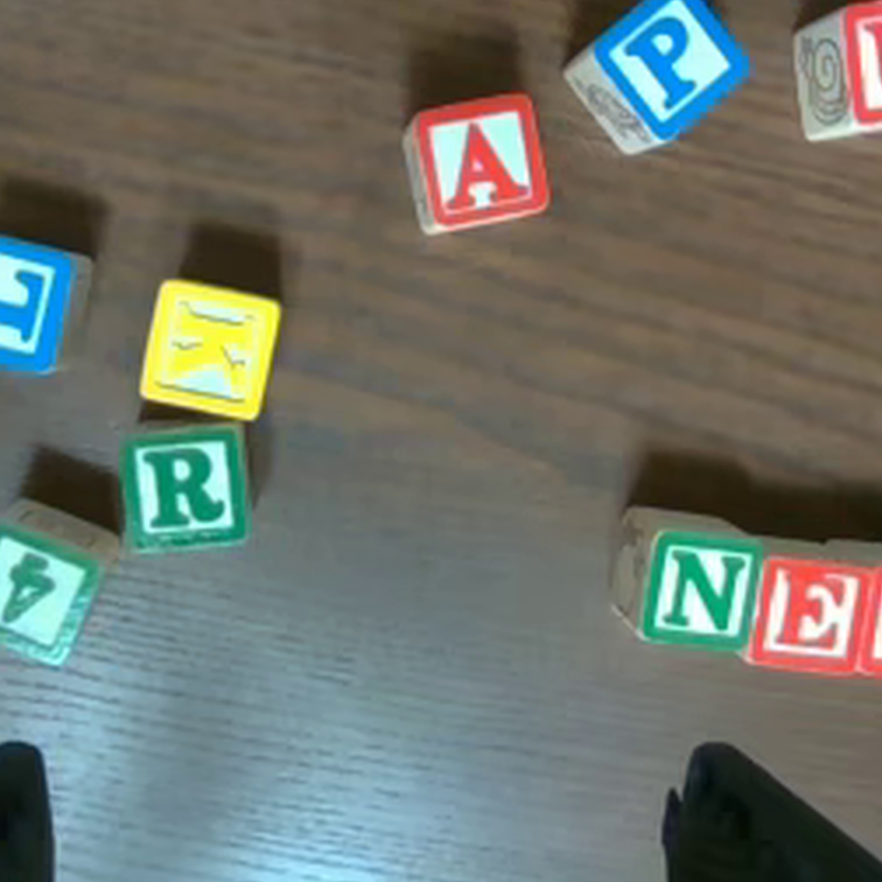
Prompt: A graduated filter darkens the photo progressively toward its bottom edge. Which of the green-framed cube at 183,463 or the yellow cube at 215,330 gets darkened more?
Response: the green-framed cube

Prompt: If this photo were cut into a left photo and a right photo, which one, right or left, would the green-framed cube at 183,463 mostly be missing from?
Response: right

